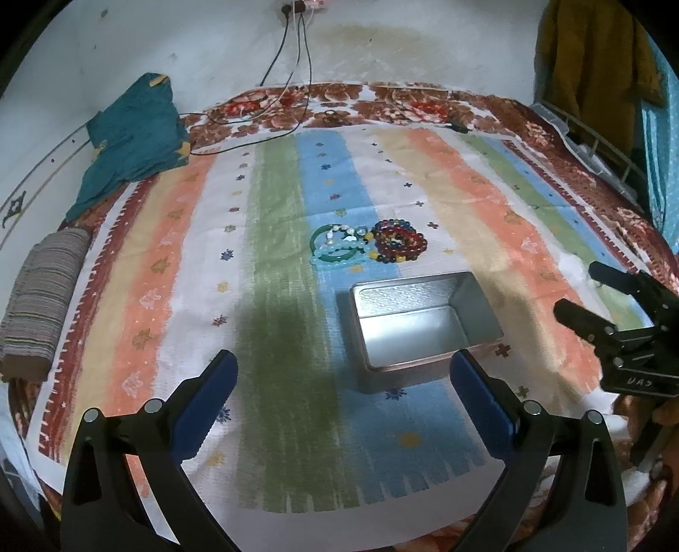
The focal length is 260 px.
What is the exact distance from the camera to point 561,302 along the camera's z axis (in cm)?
13.0

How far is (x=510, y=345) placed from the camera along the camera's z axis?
10.65 inches

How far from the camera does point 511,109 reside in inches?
31.44

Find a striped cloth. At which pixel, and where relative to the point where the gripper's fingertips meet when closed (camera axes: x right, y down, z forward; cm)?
(272, 263), offset (-10.1, -5.8, 22.6)

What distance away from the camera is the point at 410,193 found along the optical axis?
46.0cm

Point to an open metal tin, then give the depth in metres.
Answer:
(417, 322), 0.298 metres

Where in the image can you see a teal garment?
[130,135]

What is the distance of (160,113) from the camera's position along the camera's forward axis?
609mm

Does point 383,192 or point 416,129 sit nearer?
point 383,192

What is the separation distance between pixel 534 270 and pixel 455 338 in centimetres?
21.9

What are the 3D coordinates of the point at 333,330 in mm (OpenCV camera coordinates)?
(-12, 57, 294)

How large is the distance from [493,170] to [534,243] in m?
0.280

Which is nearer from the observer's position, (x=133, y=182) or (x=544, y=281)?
(x=544, y=281)

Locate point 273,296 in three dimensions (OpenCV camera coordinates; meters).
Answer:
(-0.090, 0.020, 0.322)

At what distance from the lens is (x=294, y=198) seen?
0.454m

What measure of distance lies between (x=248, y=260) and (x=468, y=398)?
0.338 metres

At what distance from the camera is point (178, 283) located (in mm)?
332

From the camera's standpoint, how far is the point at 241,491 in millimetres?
172

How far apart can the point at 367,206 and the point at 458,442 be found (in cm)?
37.8

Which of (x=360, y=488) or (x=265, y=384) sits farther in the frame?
(x=265, y=384)

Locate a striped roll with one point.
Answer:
(41,288)
